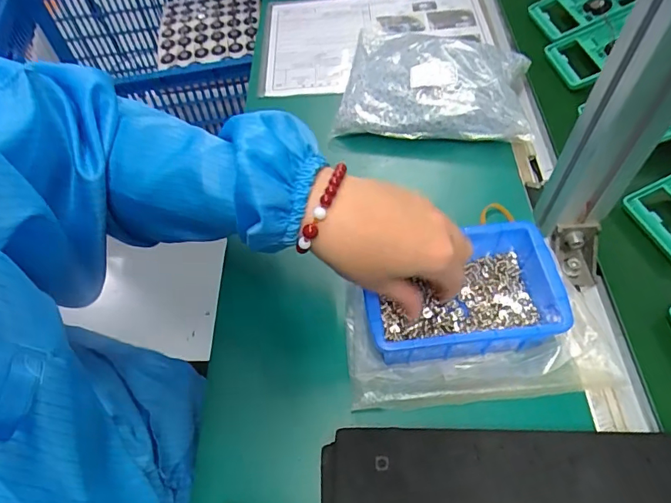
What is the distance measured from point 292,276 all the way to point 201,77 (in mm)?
654

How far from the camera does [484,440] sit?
1.042ft

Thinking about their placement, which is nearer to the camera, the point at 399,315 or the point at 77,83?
the point at 77,83

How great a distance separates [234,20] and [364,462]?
1018mm

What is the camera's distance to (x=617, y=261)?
42.9 cm

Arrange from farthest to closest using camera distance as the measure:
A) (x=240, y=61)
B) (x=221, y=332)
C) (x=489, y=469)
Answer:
(x=240, y=61)
(x=221, y=332)
(x=489, y=469)

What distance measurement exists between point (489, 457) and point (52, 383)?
264 millimetres

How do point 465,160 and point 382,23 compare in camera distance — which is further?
point 382,23

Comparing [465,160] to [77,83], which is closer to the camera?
[77,83]

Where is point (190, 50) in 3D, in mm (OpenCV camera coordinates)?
(-320, -442, 1018)

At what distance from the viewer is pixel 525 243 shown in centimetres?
38.6

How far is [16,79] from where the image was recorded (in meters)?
0.293

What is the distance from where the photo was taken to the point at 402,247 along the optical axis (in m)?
0.302

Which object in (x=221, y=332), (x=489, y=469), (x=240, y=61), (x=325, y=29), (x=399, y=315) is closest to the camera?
(x=489, y=469)

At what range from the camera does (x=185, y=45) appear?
3.317 feet

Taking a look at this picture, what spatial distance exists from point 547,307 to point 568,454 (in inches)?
4.32

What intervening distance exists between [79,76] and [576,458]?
42.0 centimetres

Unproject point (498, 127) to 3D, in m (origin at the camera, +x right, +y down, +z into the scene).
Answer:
(0.173, -0.132, 0.489)

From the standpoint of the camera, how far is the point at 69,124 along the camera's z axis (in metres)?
0.310

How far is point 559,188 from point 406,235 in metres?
0.171

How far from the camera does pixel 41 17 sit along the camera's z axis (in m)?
1.150

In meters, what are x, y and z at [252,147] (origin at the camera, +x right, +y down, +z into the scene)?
(-0.048, -0.060, 0.267)

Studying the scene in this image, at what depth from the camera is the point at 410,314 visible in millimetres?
391
